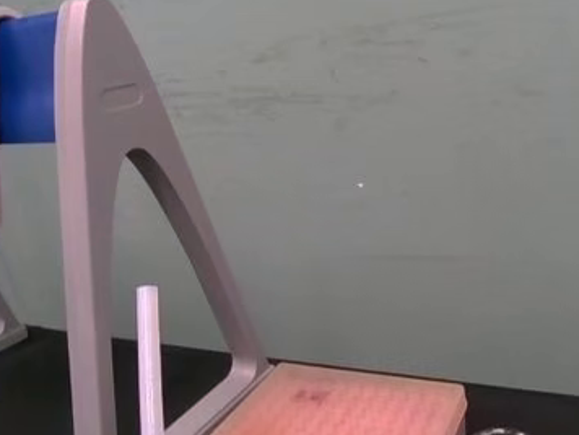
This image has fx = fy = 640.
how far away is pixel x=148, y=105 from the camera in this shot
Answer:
About 36.3 cm from the camera.
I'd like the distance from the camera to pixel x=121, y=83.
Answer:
Roughly 34.6 cm.
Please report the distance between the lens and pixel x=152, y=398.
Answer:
It's roughly 20.5 cm from the lens.
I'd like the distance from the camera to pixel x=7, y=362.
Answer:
Its depth is about 57.5 cm.
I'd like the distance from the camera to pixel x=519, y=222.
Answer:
Approximately 65.3 cm.
